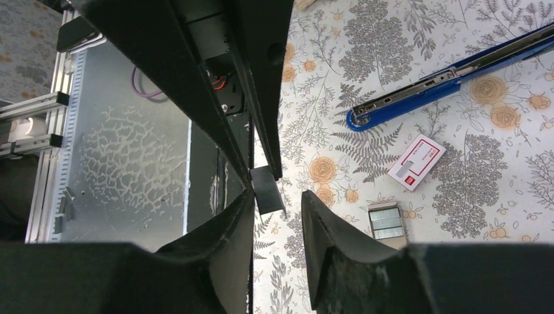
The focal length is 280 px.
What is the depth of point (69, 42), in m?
0.706
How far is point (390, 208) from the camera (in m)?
0.370
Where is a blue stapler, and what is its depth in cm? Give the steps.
Location: (437, 85)
Edges: (447, 67), (457, 91)
Size in pixels = sqrt((457 - 447)**2 + (91 - 67)**2) = 26 px
Physical size ~ 3.5 cm
Distance from the camera = focal length * physical size / size in pixels = 280 * 3.5 / 26 = 37.7 cm
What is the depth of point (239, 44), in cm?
10.8
